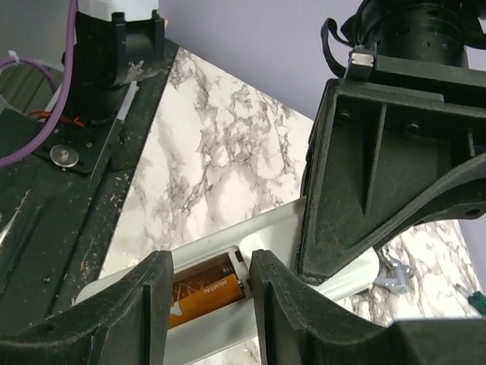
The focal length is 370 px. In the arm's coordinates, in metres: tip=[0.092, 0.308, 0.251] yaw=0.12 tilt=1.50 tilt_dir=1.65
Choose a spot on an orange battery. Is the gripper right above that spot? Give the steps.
Orange battery: at (221, 293)
Spot straight below the gripper: (197, 272)
Offset right in the picture ≈ 0.009 m
Offset up in the picture ≈ -0.009 m
Picture right, in the arm's axes = (cos(yaw), sin(yaw)) = (cos(0.12), sin(0.12)) = (0.993, 0.120)
Picture up, in the arm's axes = (-sin(yaw), cos(yaw)) = (-0.120, 0.993)
Move = offset right * picture right + offset up * picture up = 0.009 * (0.993, 0.120) + (-0.009) * (-0.120, 0.993) = (0.010, -0.008) m
Target = tip + move = (0.092, 0.308) + (0.010, -0.008) = (0.102, 0.300) m
Distance to move = sqrt(0.010^2 + (-0.008)^2) = 0.013 m
Lined up (within 0.02 m)? 0.013 < 0.02, so yes
